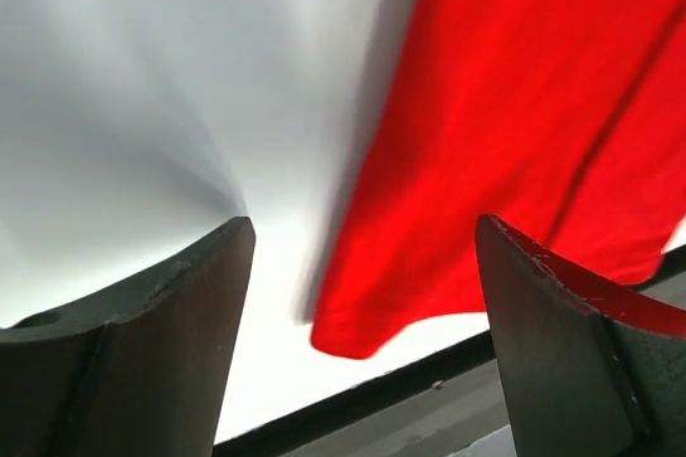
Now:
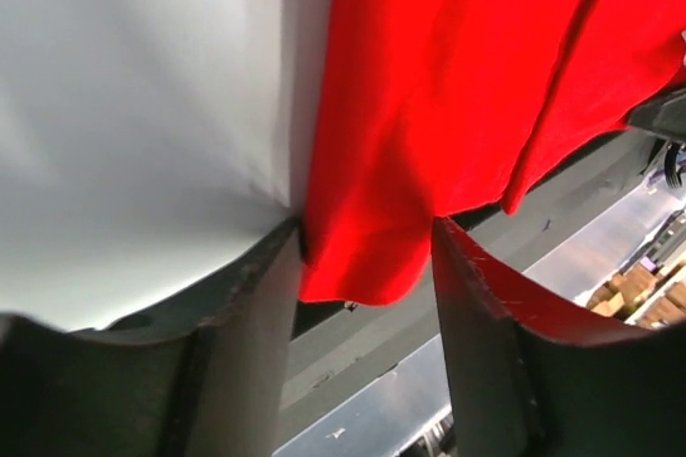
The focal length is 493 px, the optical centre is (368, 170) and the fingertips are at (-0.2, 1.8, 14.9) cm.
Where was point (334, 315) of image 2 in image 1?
[421, 392]
